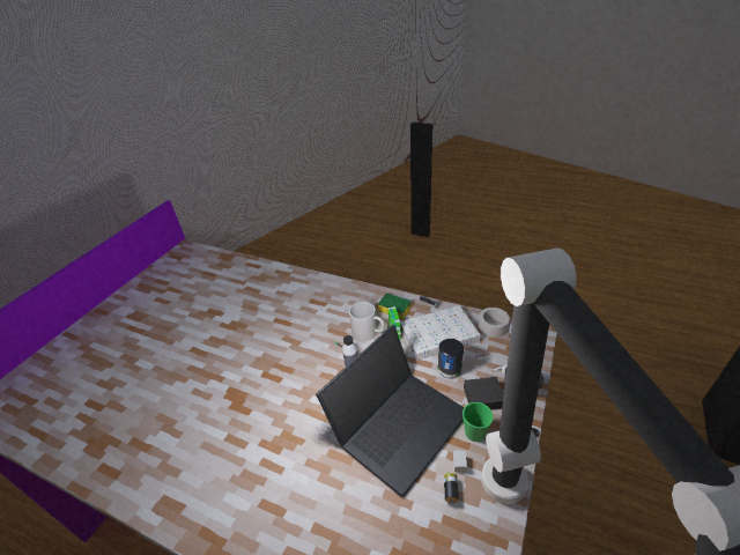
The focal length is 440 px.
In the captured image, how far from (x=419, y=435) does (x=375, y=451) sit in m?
0.128

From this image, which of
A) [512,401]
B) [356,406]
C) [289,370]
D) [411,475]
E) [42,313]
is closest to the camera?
[512,401]

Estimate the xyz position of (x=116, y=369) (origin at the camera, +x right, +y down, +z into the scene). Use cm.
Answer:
(-85.4, 30.9, 147.1)

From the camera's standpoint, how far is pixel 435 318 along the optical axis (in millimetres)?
1511

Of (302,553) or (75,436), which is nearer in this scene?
(302,553)

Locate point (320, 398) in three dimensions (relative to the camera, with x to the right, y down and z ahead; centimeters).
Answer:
(-12.5, 30.8, 111.4)

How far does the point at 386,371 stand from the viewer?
4.187ft

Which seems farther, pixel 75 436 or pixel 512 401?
pixel 75 436

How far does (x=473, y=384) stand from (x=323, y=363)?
482mm

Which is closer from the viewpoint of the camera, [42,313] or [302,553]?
[302,553]

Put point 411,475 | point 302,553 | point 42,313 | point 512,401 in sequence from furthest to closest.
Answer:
point 42,313 > point 411,475 > point 302,553 > point 512,401

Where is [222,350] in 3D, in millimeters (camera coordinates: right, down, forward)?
(-508, 253, 1504)

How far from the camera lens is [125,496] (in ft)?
3.707

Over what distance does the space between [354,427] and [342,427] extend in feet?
0.144

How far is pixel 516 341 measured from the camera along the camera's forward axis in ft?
2.621

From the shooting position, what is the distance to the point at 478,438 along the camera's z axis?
3.835 ft

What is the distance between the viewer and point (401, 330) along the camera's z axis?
1519mm

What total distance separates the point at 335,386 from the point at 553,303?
639 mm

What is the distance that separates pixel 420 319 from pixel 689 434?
0.956 metres

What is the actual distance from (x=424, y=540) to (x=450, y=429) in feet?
0.948

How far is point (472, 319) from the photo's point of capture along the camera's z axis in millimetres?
1542

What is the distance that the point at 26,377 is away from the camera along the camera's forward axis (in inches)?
57.84

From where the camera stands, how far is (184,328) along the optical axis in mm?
1602
